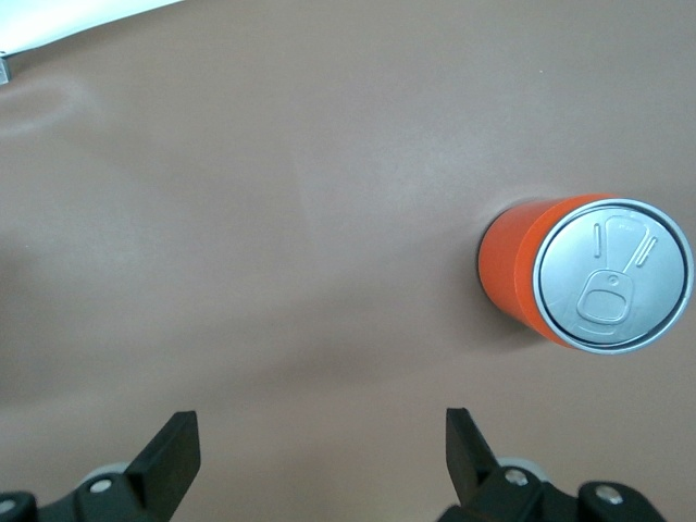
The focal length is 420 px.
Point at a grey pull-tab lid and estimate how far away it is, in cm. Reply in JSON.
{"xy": [614, 265], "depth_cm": 43.5}
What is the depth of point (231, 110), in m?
0.644
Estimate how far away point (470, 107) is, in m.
0.623
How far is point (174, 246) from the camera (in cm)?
67.1
